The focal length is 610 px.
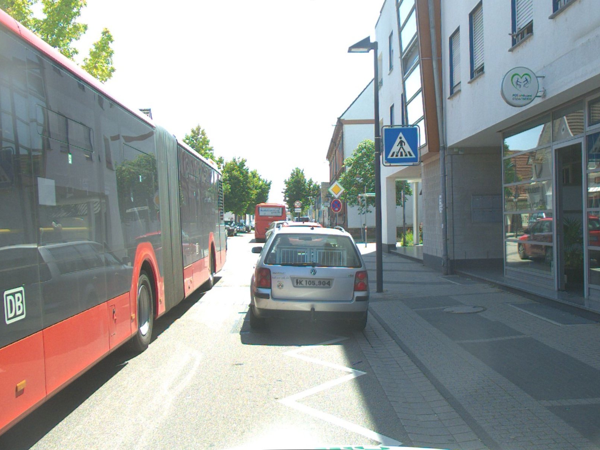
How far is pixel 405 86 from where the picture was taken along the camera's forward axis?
61.2 feet

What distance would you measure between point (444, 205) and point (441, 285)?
302 cm

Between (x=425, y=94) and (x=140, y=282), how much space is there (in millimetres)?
10992

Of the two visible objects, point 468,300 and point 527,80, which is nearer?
point 527,80

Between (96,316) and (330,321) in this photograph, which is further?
(330,321)

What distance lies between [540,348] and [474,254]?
8.96 m

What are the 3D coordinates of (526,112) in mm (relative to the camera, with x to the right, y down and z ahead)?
(4018, -1907, 10678)

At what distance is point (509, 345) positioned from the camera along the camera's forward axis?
7.31 m

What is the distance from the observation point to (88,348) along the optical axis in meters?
5.26

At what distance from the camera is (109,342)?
5.83 metres

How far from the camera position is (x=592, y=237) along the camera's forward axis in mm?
9301

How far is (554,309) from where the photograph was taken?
945cm

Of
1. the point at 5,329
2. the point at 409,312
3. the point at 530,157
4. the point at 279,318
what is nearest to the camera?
the point at 5,329

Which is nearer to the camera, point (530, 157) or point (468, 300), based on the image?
point (468, 300)

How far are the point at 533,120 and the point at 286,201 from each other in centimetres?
4006

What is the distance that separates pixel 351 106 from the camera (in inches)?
1971

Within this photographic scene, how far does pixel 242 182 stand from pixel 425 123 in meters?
58.6

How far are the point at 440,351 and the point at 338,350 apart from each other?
121 centimetres

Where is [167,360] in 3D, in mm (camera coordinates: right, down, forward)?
(-1528, 1483, 7011)

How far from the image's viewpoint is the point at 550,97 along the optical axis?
9.45 metres

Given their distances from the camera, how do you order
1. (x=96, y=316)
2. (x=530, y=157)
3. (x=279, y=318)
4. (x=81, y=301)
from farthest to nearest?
(x=530, y=157) → (x=279, y=318) → (x=96, y=316) → (x=81, y=301)

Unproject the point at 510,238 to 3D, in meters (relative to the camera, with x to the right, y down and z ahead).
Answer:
(4.45, 0.27, 12.69)

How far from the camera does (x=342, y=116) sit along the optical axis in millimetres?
50072
